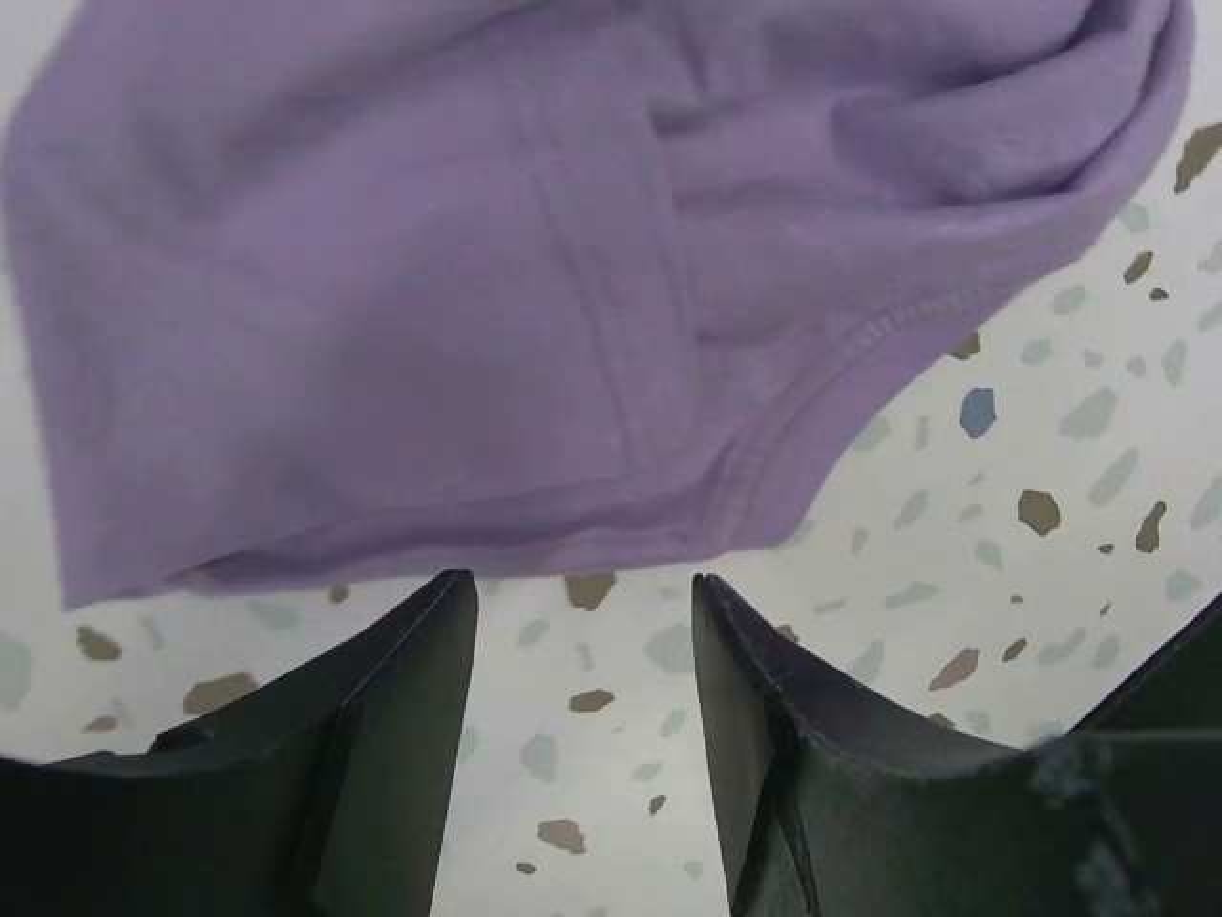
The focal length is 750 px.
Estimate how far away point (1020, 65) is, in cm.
15.3
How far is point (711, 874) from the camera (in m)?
0.270
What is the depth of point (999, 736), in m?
0.272
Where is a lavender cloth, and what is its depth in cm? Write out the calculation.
Location: (426, 285)
Opposite edges: (21, 302), (1003, 302)
Apparent span = 1003 - 21 = 982 px
True span ≈ 23.0 cm
Distance = focal length × true span / apparent span = 750 × 23.0 / 982 = 17.6 cm
